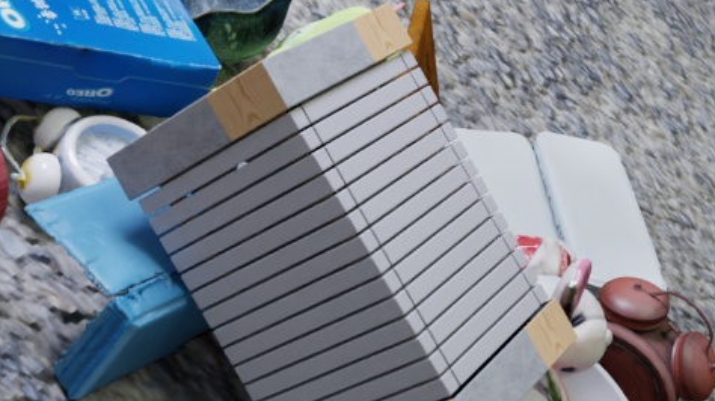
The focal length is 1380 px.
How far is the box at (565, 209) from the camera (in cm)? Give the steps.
Edge pixels: (457, 131), (665, 285)
True size ≈ 23.3 cm
Size in pixels = sqrt((665 - 457)^2 + (285 - 131)^2) = 259 px
Depth = focal length * true size / size in pixels = 1380 * 23.3 / 259 = 124.1 cm
